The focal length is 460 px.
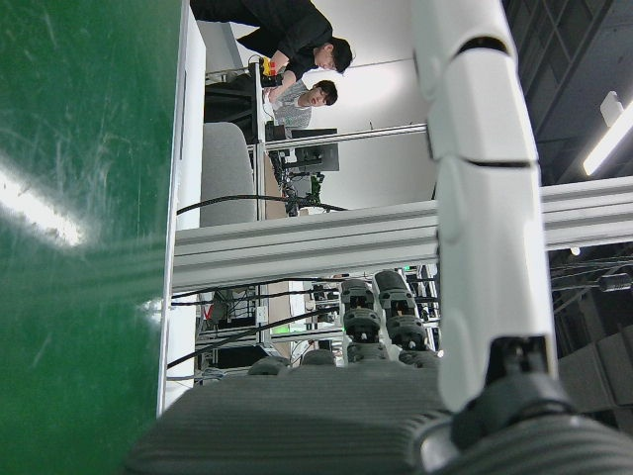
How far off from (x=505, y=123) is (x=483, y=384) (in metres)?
0.041

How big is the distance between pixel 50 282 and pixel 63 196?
0.041m

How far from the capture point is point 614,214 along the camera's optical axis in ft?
1.490

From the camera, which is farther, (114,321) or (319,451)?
(114,321)

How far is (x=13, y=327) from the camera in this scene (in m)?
0.167

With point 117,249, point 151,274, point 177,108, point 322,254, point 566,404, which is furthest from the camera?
point 322,254

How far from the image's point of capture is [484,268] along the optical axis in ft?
0.225

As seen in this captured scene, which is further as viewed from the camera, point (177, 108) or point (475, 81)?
point (177, 108)

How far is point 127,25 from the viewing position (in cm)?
29.4

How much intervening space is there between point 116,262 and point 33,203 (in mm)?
68

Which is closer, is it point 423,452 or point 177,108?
point 423,452

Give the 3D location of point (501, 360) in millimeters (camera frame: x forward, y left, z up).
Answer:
(66, -27, -17)

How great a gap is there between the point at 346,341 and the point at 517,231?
0.512 ft

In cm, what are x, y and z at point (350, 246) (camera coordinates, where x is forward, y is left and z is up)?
(46.0, -3.3, -0.6)

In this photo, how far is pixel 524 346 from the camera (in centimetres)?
6.6

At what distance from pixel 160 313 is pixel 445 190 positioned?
10.50 inches

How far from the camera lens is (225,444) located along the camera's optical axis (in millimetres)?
74

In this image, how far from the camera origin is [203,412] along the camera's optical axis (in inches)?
3.25

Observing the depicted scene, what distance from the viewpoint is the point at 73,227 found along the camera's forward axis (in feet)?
0.696

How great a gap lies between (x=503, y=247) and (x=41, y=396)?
0.605 ft

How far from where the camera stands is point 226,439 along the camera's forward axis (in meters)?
0.076

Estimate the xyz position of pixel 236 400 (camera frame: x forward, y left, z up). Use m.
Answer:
(0.086, 0.015, -0.030)

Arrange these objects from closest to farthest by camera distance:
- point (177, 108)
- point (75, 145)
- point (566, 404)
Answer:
point (566, 404), point (75, 145), point (177, 108)
